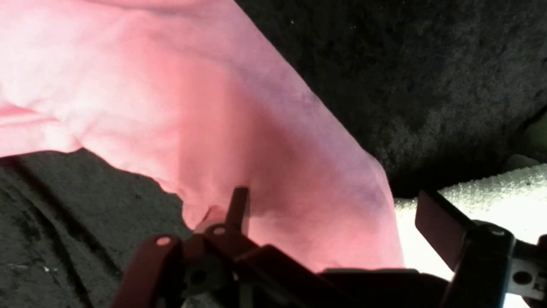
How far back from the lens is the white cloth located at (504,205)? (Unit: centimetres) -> Along the camera's viewing axis, the white cloth located at (504,205) is 19.6 cm out.
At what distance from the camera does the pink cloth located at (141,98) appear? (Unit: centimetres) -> The pink cloth located at (141,98) has a depth from the camera of 16.5 cm.
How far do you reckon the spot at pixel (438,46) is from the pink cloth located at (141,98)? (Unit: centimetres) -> The direct distance between the spot at pixel (438,46) and the pink cloth located at (141,98) works out to 18.6 cm.
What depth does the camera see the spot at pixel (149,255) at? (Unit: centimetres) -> In this image, the depth of the spot at pixel (149,255) is roughly 9.9 cm.
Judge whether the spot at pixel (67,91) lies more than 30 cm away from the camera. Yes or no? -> No
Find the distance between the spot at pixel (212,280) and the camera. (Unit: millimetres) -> Relative to the camera, the spot at pixel (212,280) sits at a depth of 115 mm.
